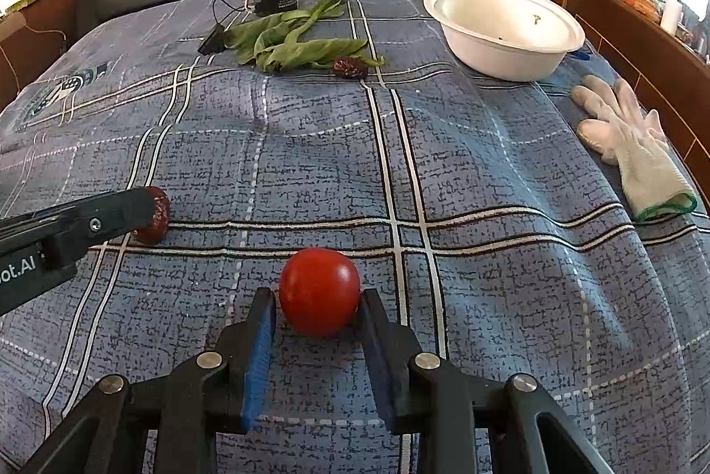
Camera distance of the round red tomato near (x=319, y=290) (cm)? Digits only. 10.9
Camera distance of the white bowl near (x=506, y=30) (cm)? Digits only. 25.1
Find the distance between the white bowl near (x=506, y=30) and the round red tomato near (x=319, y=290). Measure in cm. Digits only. 31.7
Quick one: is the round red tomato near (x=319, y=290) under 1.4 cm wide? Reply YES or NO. NO
